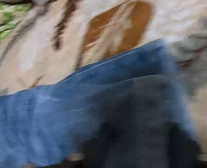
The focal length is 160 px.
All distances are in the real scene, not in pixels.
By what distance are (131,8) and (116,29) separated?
3.8 cm

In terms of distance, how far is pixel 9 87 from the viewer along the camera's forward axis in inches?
11.49

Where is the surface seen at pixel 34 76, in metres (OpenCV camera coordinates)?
(-0.120, -0.013, 0.259)

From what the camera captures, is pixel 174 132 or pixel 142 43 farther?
pixel 142 43

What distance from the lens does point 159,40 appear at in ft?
0.510

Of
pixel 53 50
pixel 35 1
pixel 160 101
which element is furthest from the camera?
pixel 35 1

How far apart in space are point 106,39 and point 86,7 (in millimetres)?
93

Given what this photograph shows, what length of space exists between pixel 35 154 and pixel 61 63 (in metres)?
0.132

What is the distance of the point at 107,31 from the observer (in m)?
0.202

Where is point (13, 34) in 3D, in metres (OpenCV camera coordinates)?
(-0.251, -0.129, 0.378)

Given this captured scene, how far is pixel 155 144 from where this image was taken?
0.107 meters

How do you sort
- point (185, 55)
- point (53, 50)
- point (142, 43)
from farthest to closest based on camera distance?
point (53, 50) → point (142, 43) → point (185, 55)

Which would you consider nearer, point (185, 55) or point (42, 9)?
point (185, 55)

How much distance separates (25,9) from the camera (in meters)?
0.374

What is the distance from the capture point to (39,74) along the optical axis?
0.822 feet

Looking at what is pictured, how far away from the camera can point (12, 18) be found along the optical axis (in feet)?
1.252

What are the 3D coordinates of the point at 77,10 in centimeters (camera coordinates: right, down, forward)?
(-5.0, -12.5, 25.9)

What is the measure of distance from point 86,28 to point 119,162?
18.6 centimetres

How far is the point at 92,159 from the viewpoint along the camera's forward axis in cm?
7.9

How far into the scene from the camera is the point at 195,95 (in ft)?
0.439

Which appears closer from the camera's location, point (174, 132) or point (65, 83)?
point (174, 132)

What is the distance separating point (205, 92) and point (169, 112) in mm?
49

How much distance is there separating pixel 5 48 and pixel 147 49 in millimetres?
383
